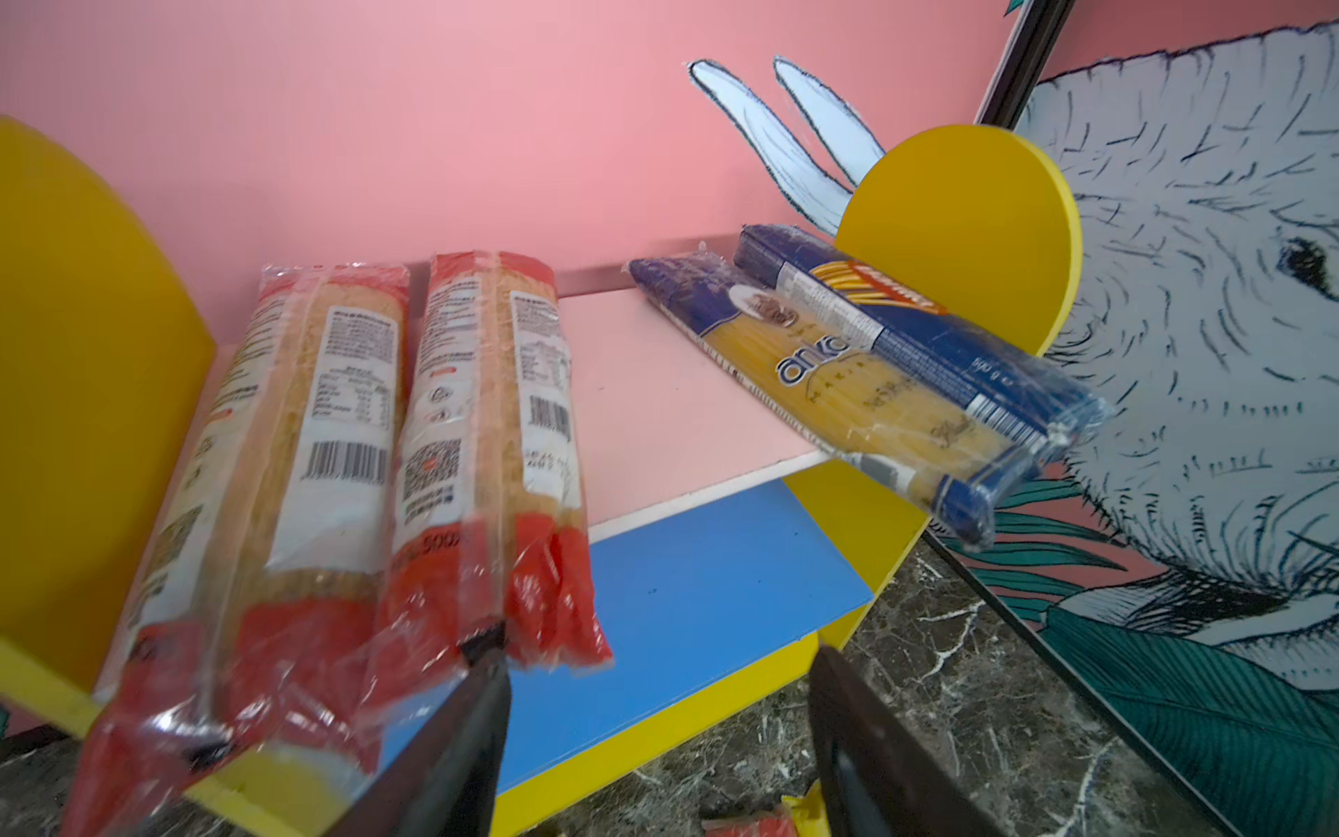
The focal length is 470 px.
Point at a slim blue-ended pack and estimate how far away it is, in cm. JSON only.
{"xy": [1011, 388], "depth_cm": 26.0}
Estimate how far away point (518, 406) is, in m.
0.21
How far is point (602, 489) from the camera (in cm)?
22.7
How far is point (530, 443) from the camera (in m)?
0.20
